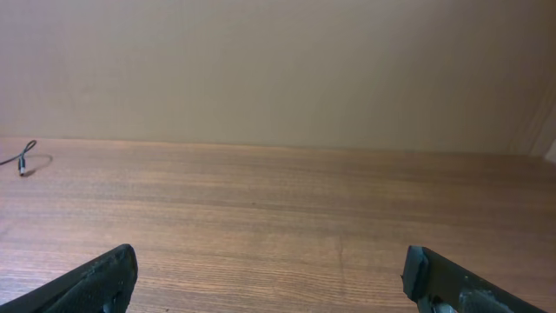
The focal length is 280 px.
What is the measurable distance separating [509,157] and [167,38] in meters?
0.750

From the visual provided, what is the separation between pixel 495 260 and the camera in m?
0.338

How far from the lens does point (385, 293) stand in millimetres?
296

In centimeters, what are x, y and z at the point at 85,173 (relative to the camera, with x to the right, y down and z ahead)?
(-35.0, 3.2, 51.5)

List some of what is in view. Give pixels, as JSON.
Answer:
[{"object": "cables", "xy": [24, 163]}]

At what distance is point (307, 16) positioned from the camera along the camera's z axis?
0.518 m

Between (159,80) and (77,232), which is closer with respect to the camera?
(77,232)

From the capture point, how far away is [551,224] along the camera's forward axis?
399 mm

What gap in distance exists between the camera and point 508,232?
383 mm

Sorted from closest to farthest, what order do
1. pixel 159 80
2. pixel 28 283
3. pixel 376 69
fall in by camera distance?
pixel 28 283 < pixel 376 69 < pixel 159 80

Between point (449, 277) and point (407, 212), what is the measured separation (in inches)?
15.05

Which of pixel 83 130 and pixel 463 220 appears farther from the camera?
pixel 83 130

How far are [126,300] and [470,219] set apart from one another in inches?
18.25

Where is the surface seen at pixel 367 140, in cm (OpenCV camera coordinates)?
(20.1, -3.4, 61.6)

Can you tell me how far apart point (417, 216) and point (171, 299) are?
0.347 metres

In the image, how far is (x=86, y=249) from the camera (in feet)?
1.130

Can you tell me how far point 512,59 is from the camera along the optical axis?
52.4 cm

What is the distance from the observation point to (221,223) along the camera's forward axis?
1.297 feet
